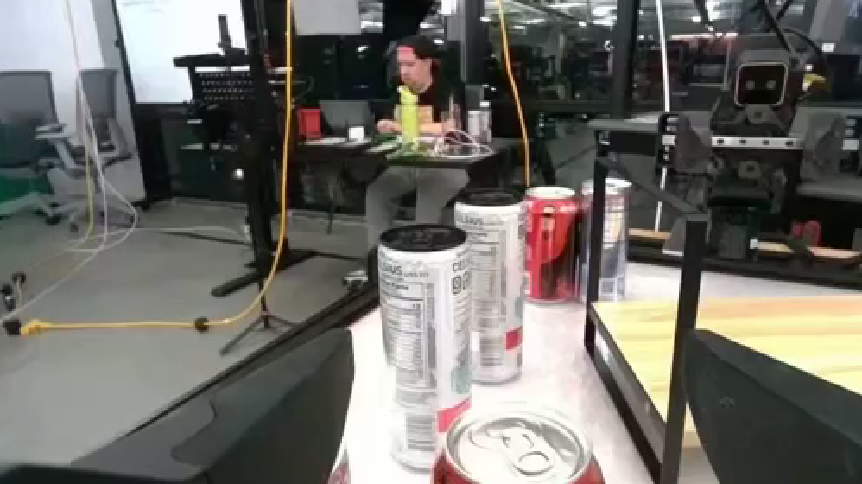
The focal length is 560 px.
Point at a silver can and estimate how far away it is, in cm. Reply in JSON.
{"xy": [489, 208], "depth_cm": 43.1}
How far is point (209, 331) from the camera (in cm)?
258.7
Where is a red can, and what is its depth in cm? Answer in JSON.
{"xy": [551, 199], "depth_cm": 61.0}
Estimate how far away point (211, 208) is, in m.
4.679
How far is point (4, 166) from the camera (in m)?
4.373
